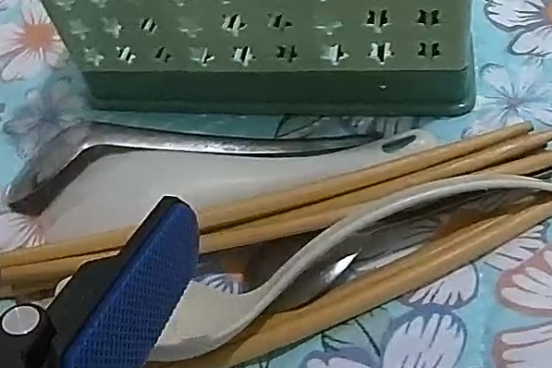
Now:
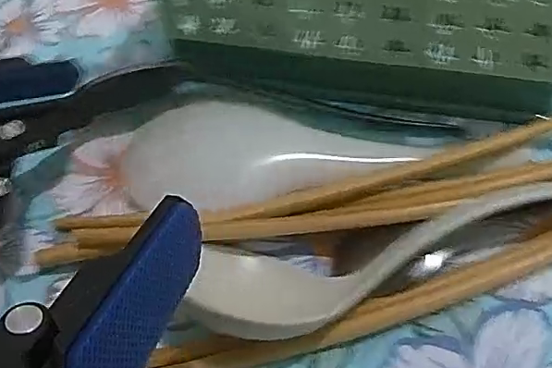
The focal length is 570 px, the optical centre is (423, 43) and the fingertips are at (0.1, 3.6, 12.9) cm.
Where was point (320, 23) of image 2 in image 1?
[210, 39]
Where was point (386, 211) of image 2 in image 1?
[291, 221]
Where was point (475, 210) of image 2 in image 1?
[373, 213]
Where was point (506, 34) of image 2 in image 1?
[393, 26]
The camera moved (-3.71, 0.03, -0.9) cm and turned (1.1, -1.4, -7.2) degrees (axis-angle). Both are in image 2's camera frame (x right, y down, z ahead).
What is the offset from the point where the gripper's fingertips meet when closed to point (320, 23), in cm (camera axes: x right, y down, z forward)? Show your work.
In image 1: (210, 39)
Lens distortion: too large to triangulate
Depth ~ 22.3 cm
Right of the camera = (x - centre x) * depth / focal length = (320 - 423) * 22.3 / 570 = -4.0 cm
Down from the camera = (y - centre y) * depth / focal length = (23 - 43) * 22.3 / 570 = -0.8 cm
From the fingertips = (right, down, depth) - fingertips = (-4.0, -0.8, 22.3) - (0.1, 3.6, 12.9) = (-4.1, -4.4, 9.4) cm
Between the fingers? no
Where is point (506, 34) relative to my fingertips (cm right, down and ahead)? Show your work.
In image 1: (393, 26)
Lens distortion: small
With the camera's turn undone = (393, 26) rotated by (-1.1, 1.4, 7.2) degrees = (409, 34)
Parallax in x = 409 - 506 = -97 px
Pixels from centre = 409 - 423 = -14 px
Depth = (focal length * move right - pixels from centre * move ahead) / parallax = (570 * (-3.71) - (-14) * (-0.9)) / (-97) = (-2114.7 - 12.6) / (-97) = -2127.3 / (-97) = 21.9 cm
Right of the camera = (x - centre x) * depth / focal length = (506 - 423) * 21.9 / 570 = 3.2 cm
Down from the camera = (y - centre y) * depth / focal length = (34 - 43) * 21.9 / 570 = -0.3 cm
From the fingertips = (right, down, depth) - fingertips = (3.2, -0.3, 21.9) - (0.1, 3.6, 12.9) = (3.1, -3.9, 9.0) cm
Between the fingers? no
